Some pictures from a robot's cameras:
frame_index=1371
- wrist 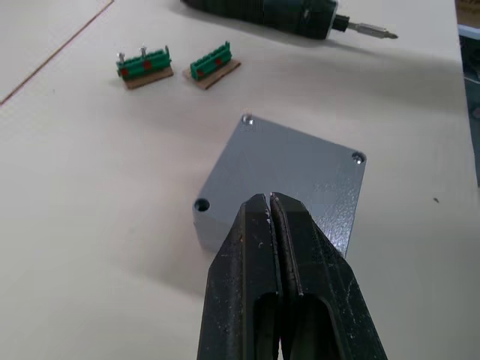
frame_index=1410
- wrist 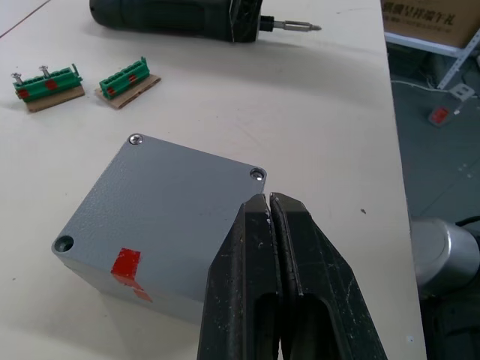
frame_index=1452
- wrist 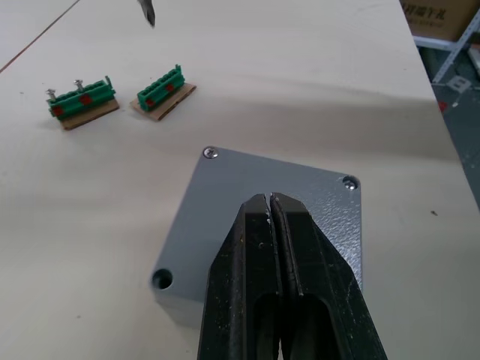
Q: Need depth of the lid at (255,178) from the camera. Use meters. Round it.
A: 0.13
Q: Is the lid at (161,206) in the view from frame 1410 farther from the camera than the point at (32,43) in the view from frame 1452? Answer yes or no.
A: no
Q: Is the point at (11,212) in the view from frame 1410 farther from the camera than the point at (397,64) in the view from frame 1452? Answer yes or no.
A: no
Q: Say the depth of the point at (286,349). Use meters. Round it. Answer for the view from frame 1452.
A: 0.07
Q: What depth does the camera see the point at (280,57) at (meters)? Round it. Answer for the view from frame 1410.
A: 0.31
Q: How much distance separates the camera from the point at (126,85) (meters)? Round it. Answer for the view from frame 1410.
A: 0.25
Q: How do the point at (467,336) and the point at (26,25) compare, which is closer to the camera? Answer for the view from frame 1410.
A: point at (467,336)
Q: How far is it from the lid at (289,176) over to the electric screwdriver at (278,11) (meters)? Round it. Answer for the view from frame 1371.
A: 0.23
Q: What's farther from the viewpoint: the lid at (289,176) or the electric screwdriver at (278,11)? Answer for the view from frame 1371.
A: electric screwdriver
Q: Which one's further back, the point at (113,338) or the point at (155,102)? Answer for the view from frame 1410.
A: point at (155,102)
